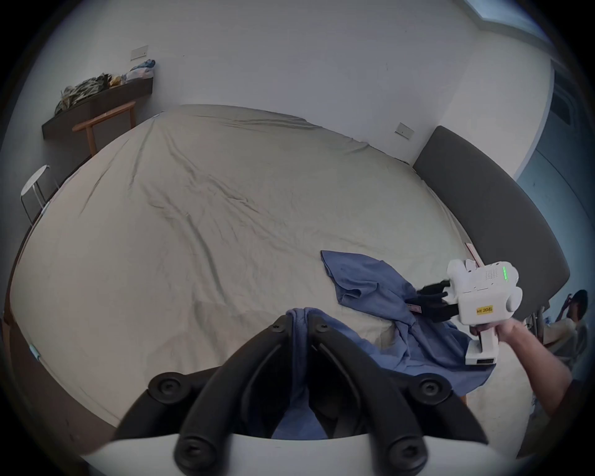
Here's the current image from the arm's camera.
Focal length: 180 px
The spot at pixel column 270, row 270 sits 283 mm from the camera.
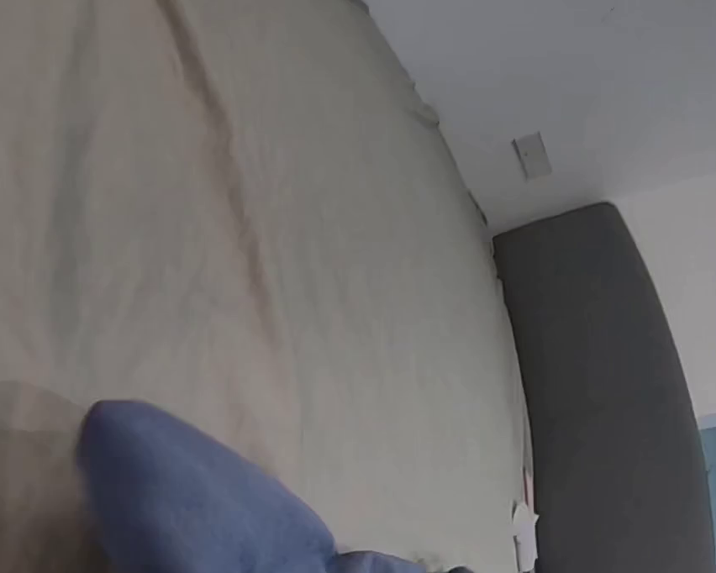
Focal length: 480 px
The spot at pixel column 258, row 254 sits 249 mm from the camera.
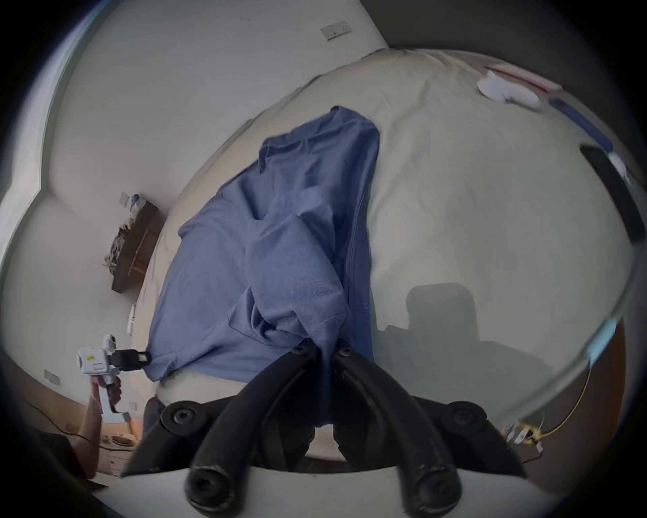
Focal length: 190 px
The spot at pixel column 186, row 160 sits 1106 mm from the camera.
